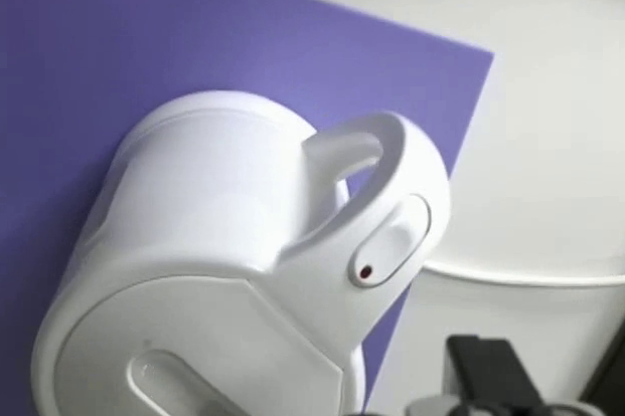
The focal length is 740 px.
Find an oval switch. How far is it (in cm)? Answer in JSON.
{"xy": [392, 240], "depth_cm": 25.5}
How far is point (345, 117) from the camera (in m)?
0.402
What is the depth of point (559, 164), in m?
0.427
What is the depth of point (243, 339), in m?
0.258
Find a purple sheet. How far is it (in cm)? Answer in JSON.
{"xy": [23, 171], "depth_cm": 40.6}
